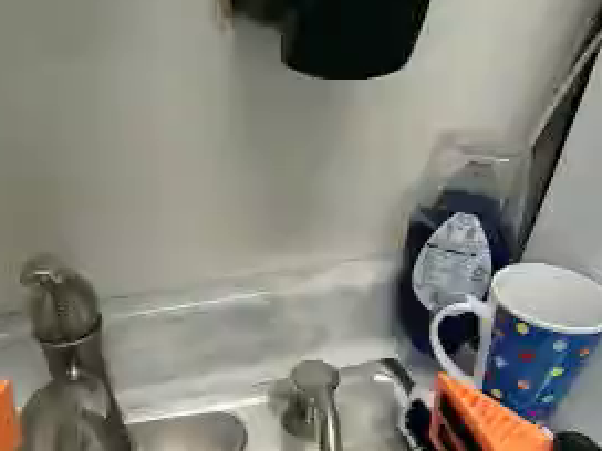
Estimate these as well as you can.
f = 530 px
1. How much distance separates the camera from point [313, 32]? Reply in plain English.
327 mm, roughly.
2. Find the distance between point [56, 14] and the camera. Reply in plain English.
Roughly 346 mm from the viewpoint.
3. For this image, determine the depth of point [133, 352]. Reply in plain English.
It's roughly 482 mm from the lens.
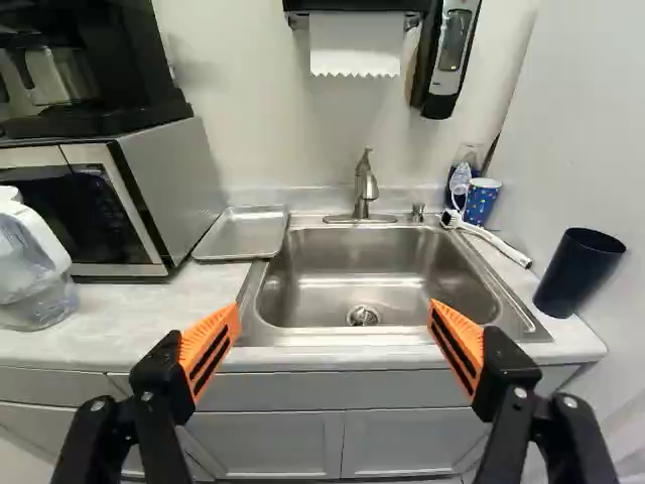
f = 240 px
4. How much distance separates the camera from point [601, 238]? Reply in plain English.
430 mm, roughly.
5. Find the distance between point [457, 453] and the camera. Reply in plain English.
Roughly 735 mm from the viewpoint.
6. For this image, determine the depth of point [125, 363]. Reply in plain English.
It's roughly 422 mm from the lens.
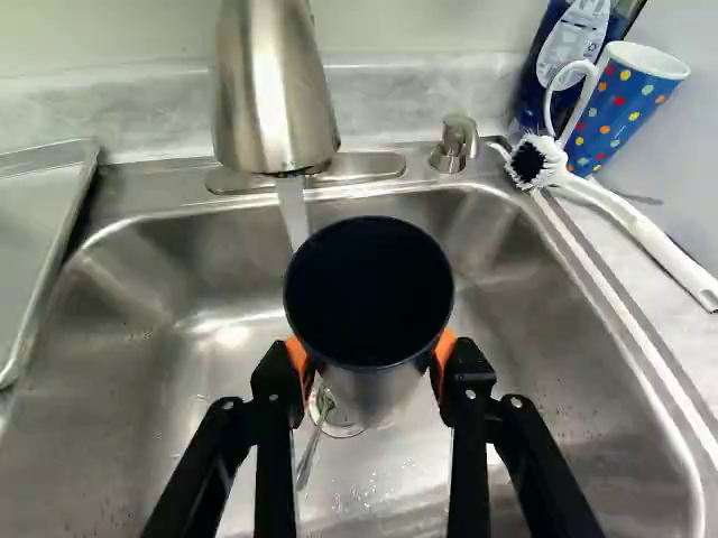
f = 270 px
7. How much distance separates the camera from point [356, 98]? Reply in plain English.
368 mm, roughly.
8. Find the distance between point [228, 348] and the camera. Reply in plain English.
Roughly 427 mm from the viewpoint.
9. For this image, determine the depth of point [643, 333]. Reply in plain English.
It's roughly 260 mm from the lens.
